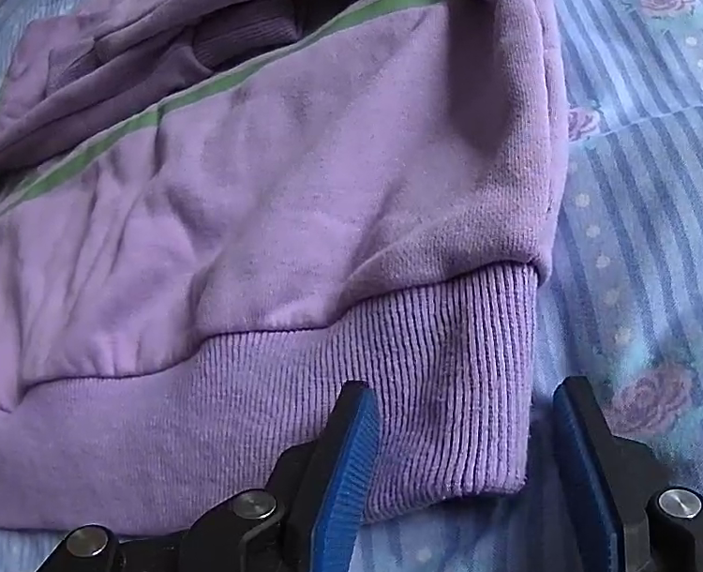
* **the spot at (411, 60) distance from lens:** 6.8 inches
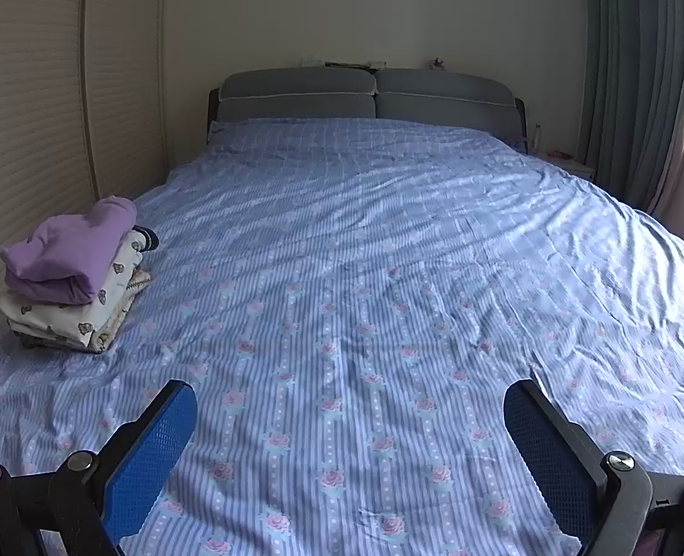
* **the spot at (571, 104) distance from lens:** 83.1 inches
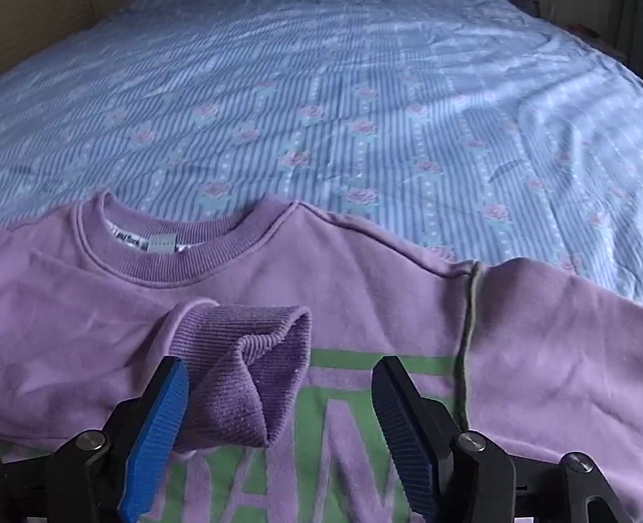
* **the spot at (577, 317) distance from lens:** 7.5 inches
